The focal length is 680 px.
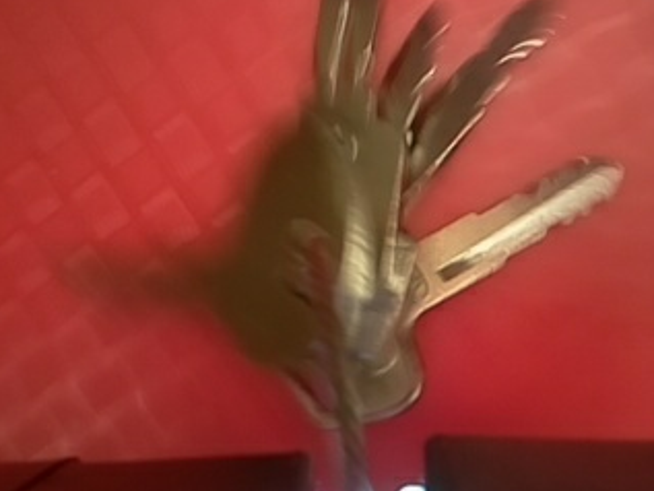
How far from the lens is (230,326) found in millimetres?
116

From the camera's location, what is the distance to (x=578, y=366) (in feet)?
0.367

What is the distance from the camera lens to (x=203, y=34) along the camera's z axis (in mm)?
115

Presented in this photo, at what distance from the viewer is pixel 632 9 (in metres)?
0.107

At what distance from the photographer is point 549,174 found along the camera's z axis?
4.34 inches

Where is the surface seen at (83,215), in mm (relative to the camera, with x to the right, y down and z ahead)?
(-42, -5, 119)

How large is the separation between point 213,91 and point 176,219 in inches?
0.89

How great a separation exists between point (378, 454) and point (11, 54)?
93 millimetres

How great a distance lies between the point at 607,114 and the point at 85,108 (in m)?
0.088

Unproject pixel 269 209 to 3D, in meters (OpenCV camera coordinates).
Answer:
(-0.010, -0.006, 0.114)

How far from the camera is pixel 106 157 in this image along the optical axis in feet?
0.387

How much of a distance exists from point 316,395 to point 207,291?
26 mm

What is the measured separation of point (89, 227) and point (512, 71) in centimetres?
7.6

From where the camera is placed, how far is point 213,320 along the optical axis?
0.117 meters

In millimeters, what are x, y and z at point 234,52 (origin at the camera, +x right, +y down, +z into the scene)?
(-16, -32, 114)

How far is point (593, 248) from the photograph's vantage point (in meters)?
0.110

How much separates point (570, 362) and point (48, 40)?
105 mm

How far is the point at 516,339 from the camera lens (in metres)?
0.112
